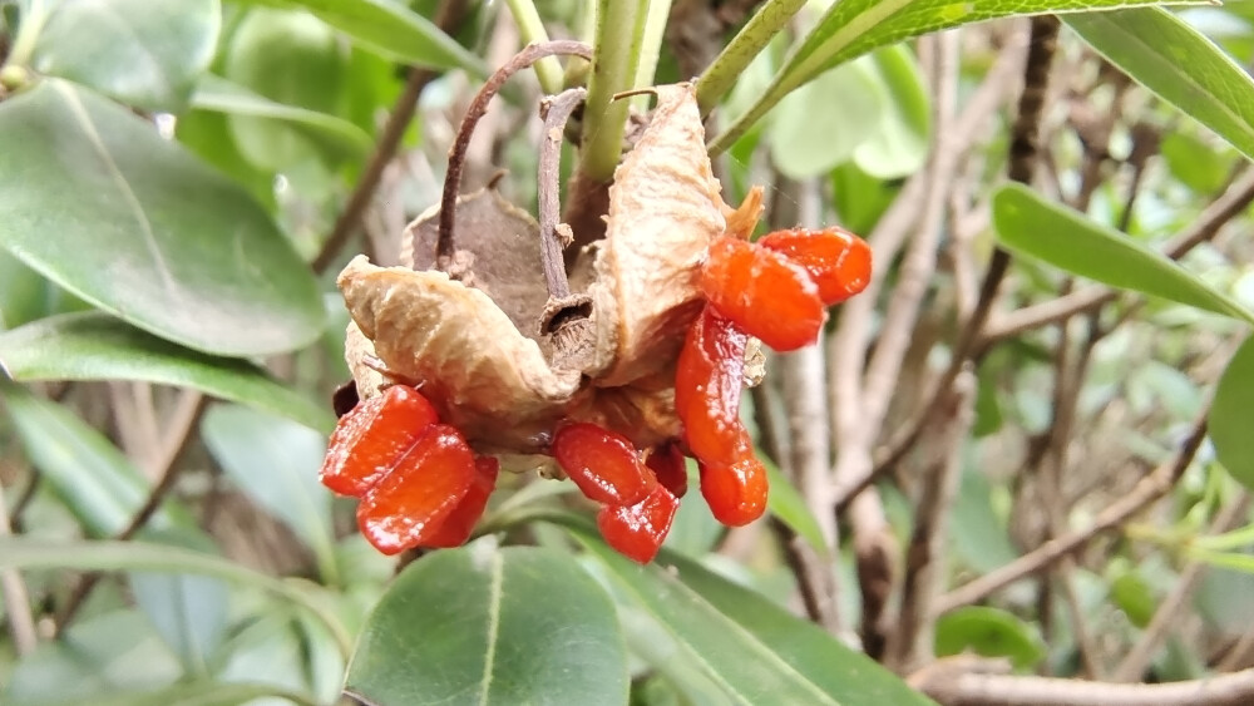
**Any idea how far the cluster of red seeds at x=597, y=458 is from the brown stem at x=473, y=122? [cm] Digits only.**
1.7

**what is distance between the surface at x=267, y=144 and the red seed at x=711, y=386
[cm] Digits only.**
6.5

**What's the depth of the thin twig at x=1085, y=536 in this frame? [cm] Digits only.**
11.0

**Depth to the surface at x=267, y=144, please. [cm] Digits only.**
10.9

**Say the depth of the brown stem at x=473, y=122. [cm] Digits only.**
6.2

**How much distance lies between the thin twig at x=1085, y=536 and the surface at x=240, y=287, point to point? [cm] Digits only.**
7.1

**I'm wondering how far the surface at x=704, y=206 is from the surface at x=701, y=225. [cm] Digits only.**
0.1

